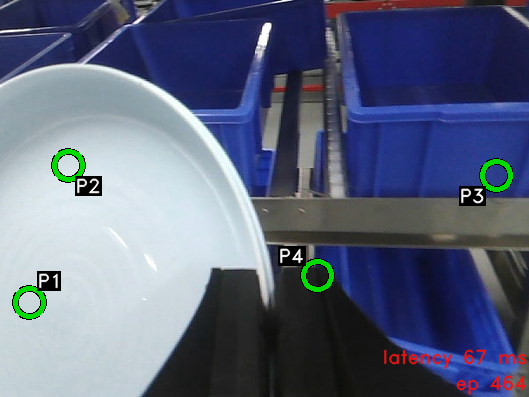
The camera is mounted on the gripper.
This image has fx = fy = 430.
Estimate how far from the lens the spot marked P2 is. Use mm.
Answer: 172
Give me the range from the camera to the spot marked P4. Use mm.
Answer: 111
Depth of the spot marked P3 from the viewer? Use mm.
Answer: 588
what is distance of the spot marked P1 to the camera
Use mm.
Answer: 179
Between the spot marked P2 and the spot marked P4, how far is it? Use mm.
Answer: 115
